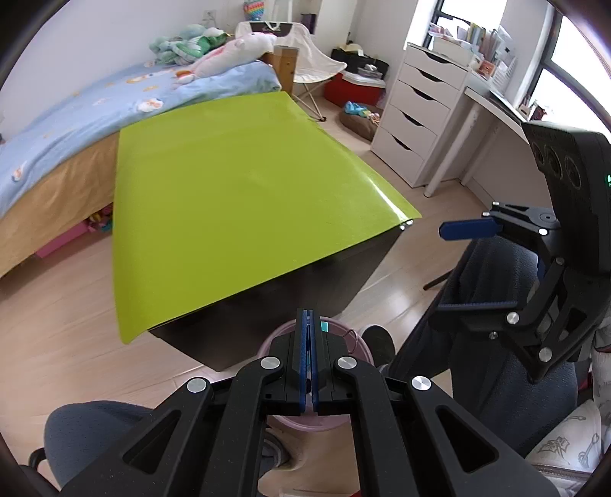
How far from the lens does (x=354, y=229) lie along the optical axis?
314 mm

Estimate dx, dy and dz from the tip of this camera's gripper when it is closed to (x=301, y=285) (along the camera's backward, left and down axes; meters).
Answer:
(-0.188, 0.009, 0.002)

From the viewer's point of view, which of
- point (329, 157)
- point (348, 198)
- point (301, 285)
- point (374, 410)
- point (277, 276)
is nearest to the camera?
point (374, 410)

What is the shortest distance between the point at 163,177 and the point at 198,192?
8.5 cm

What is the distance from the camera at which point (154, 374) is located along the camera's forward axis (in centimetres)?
46.7

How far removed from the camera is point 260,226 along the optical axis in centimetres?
29.1

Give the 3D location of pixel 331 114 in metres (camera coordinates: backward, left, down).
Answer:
(-1.442, -0.165, -1.026)

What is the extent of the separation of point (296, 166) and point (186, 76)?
0.570 meters

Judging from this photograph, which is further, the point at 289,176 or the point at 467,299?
the point at 289,176

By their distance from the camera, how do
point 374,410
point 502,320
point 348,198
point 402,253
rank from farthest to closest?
point 402,253 > point 348,198 > point 502,320 > point 374,410

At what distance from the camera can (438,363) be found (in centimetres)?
30.6

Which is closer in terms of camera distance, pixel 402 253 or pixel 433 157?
pixel 402 253

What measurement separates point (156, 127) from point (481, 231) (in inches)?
25.37

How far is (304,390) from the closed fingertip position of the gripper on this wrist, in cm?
6.0

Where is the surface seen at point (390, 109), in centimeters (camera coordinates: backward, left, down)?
(-95.7, -41.2, -75.1)

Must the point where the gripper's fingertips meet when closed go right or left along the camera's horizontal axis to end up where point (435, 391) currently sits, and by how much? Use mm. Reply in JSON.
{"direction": "right", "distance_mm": 41}

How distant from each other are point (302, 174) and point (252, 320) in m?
0.243

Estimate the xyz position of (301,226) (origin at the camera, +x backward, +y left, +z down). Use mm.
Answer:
(-302, 9, -41)

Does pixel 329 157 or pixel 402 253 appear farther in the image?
pixel 402 253

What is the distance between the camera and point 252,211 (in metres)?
0.303

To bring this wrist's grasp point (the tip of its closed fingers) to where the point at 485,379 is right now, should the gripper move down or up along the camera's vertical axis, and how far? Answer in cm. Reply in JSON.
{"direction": "down", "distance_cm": 11.0}

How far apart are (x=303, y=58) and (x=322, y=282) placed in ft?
5.095

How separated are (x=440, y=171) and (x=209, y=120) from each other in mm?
991

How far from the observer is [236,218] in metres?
0.293

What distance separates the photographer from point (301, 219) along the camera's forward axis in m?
0.309

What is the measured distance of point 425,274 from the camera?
0.786 meters

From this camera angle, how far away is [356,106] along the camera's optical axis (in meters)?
1.297
